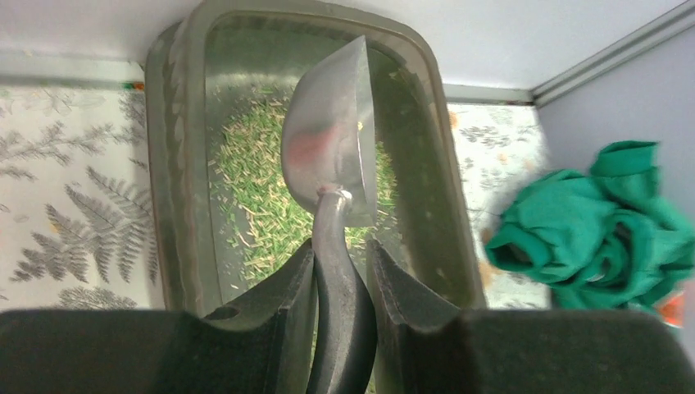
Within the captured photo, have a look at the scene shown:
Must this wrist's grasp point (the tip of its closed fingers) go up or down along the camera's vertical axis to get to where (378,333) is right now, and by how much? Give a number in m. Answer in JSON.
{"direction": "down", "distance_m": 0.019}

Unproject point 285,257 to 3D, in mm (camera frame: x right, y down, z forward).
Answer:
(-56, 49, 310)

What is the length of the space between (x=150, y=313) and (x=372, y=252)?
0.096 m

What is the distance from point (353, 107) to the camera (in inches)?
5.66

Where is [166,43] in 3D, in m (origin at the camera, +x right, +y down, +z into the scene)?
(-0.134, -0.115, 0.255)

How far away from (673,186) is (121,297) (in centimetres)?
68.3

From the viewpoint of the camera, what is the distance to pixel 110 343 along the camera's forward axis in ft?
0.103

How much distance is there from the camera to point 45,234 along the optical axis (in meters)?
0.240

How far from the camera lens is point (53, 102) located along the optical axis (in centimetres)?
26.3

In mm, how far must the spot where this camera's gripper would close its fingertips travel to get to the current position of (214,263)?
96

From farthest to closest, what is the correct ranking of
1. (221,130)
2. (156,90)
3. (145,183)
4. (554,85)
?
(554,85) → (221,130) → (145,183) → (156,90)

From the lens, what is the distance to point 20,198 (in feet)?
0.785

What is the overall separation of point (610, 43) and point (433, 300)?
63.3 cm

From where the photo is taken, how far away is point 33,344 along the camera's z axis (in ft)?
0.103

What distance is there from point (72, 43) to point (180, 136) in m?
0.133

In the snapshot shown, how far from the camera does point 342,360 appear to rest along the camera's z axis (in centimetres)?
9.7

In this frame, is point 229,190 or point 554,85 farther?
point 554,85

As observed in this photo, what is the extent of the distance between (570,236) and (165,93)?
1.479ft

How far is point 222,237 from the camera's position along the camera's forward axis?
0.951ft

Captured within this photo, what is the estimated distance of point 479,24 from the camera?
1.275 feet

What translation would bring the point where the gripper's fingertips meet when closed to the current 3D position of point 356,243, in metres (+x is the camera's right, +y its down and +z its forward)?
(0.009, 0.023, 0.200)

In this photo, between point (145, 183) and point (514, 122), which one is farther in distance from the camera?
point (514, 122)

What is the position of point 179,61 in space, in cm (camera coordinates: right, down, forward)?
(-11.1, -9.1, 22.8)

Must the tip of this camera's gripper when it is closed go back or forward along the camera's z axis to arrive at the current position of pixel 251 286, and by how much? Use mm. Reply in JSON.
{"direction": "forward", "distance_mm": 141}

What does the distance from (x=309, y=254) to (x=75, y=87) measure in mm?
273

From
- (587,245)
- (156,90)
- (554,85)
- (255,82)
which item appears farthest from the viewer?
(554,85)

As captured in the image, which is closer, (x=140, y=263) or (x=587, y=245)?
(x=140, y=263)
